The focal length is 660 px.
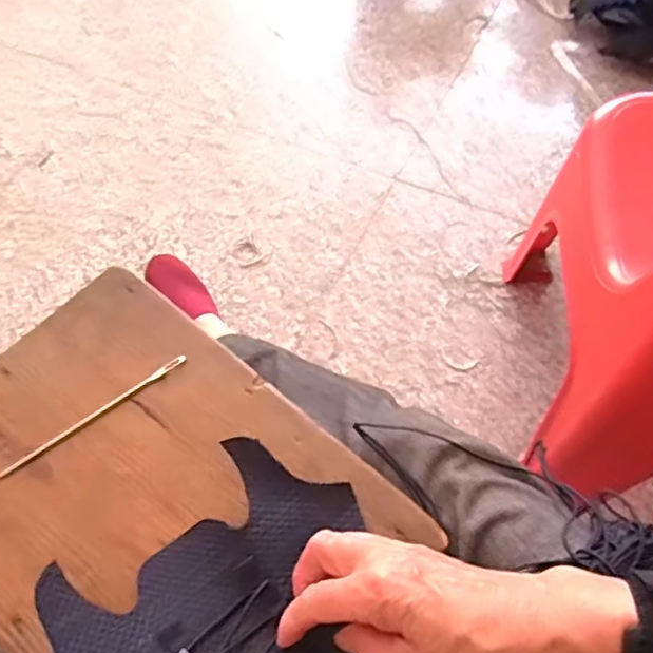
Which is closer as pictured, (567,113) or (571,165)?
(571,165)

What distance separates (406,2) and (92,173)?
2.368 ft

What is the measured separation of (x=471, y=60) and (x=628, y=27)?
29.1 cm

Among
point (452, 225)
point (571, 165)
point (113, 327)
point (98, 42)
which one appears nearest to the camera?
point (113, 327)

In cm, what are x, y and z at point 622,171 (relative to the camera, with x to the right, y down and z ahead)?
(30.5, -15.9, 68.1)

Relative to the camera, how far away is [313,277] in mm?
1016

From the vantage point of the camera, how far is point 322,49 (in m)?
1.277

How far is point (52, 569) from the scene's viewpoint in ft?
1.264

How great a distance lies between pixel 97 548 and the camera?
42.3cm

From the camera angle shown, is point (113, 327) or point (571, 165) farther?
point (571, 165)

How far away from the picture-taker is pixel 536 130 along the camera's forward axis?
1158 mm

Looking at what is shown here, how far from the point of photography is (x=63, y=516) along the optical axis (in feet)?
1.425

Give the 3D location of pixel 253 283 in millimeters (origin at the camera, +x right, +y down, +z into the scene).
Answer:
(-112, -66, 1014)

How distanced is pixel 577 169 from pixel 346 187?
0.453 m

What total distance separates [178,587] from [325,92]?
1011 millimetres

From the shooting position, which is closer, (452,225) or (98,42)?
(452,225)

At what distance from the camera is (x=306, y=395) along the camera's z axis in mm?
679

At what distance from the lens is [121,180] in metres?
1.130

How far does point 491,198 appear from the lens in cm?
108.1

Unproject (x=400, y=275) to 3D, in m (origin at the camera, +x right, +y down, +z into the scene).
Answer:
(0.113, -0.077, 1.011)

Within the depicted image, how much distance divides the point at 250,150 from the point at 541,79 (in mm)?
556

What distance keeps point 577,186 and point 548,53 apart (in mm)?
663

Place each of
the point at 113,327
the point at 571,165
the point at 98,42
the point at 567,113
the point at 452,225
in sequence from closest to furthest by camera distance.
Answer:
the point at 113,327, the point at 571,165, the point at 452,225, the point at 567,113, the point at 98,42
